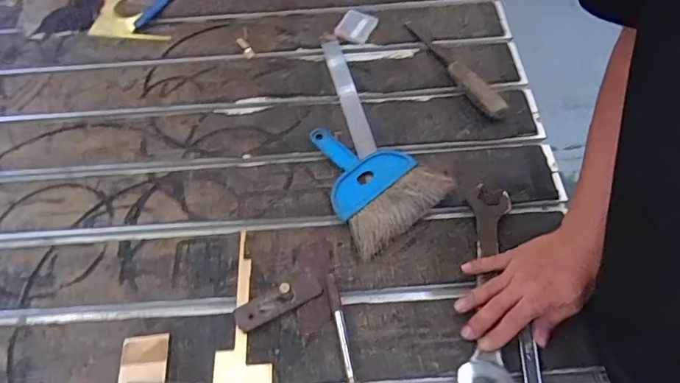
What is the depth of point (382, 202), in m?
0.592
